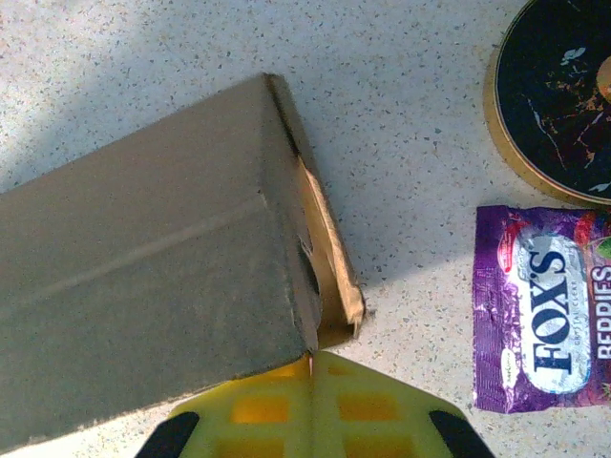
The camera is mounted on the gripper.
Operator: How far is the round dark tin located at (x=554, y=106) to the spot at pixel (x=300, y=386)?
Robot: About 24.8 cm.
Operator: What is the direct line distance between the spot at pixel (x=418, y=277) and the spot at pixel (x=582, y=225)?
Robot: About 10.3 cm.
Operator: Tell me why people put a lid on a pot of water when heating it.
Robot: A lid traps heat, so the water boils sooner.
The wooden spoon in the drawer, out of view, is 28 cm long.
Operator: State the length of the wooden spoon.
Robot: 28 cm.
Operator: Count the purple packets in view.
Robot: There is one purple packet.
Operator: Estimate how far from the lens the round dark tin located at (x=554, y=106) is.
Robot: About 23.1 cm.
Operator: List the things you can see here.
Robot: A cardboard box, a purple Fox's packet, a round black object with a gold rim, and yellow gripper fingers.
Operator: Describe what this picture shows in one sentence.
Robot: A yellow gripper is at the bottom edge of a view of a speckled pale surface, with a brown cardboard box on the left and a purple Fox's Berries packet and a round dark object with a gold rim on the right.
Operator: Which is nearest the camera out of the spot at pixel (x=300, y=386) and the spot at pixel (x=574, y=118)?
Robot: The spot at pixel (x=300, y=386).
